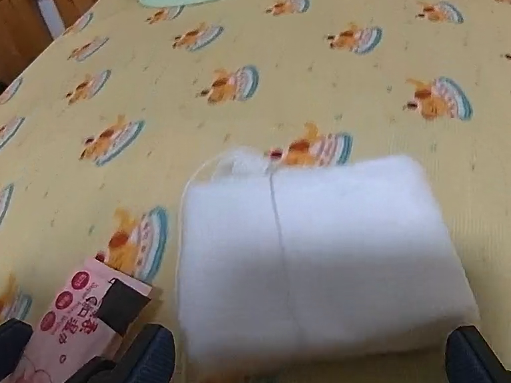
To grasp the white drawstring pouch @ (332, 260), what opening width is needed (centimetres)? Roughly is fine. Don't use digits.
Nine centimetres
